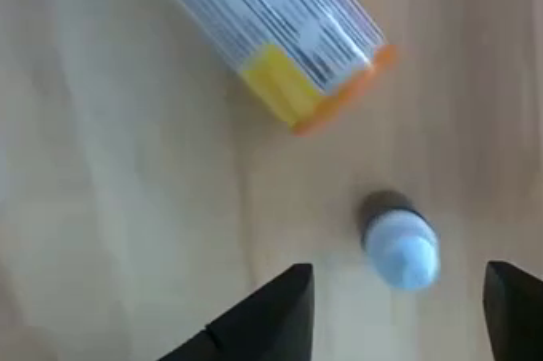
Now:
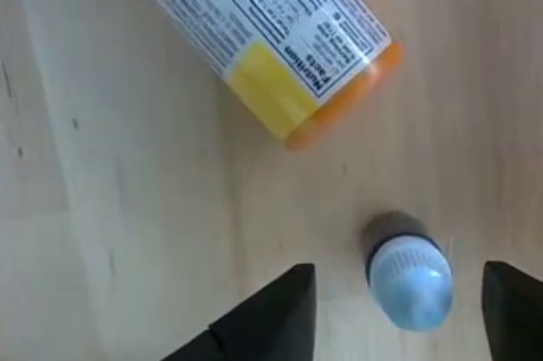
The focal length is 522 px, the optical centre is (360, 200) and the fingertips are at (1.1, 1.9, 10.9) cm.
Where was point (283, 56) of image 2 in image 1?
[293, 55]
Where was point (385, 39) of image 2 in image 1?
[381, 39]
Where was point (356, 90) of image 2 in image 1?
[356, 84]
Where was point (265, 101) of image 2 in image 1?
[276, 93]
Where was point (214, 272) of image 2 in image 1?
[225, 247]
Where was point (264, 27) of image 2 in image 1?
[277, 31]
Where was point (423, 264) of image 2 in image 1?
[412, 234]
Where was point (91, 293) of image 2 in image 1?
[114, 267]
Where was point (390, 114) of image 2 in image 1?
[384, 104]
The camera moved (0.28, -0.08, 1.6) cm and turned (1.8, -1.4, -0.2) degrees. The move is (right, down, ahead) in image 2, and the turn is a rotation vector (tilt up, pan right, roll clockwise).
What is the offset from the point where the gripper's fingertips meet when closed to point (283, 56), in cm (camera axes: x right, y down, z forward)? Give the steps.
Match in image 1: (293, 55)
Lens distortion: small
With the camera's turn undone = (293, 55) rotated by (-1.8, 1.4, 0.2) degrees = (307, 73)
Shift in x = 307 - 283 = 24 px
Pixels from centre = 307 - 360 = -53 px
Depth = (focal length × move right - pixels from centre × move ahead) / shift = (522 × 0.28 - (-53) × 1.6) / 24 = (146.16 - (-84.8)) / 24 = 230.96 / 24 = 9.6 cm
Right of the camera = (x - centre x) × depth / focal length = (283 - 360) × 9.6 / 522 = -1.4 cm
Down from the camera = (y - centre y) × depth / focal length = (56 - 200) × 9.6 / 522 = -2.6 cm
From the fingertips = (right, down, depth) - fingertips = (-1.4, -2.6, 9.6) - (1.1, 1.9, 10.9) = (-2.5, -4.5, -1.3) cm
Between the fingers? no
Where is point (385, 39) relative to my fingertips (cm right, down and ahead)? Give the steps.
Match in image 1: (381, 39)
Lens distortion: small
With the camera's turn undone = (381, 39) rotated by (-1.8, 1.4, 0.2) degrees = (394, 57)
Shift in y = 57 - 39 = 18 px
Pixels from centre = 57 - 200 = -143 px
Depth = (focal length × move down - pixels from centre × move ahead) / shift = (522 × (-0.08) - (-143) × 1.6) / 18 = (-41.76 - (-228.8)) / 18 = 187.04 / 18 = 10.4 cm
Right of the camera = (x - centre x) × depth / focal length = (385 - 360) × 10.4 / 522 = 0.5 cm
Down from the camera = (y - centre y) × depth / focal length = (39 - 200) × 10.4 / 522 = -3.2 cm
From the fingertips = (right, down, depth) - fingertips = (0.5, -3.2, 10.4) - (1.1, 1.9, 10.9) = (-0.6, -5.1, -0.5) cm
Between the fingers? no
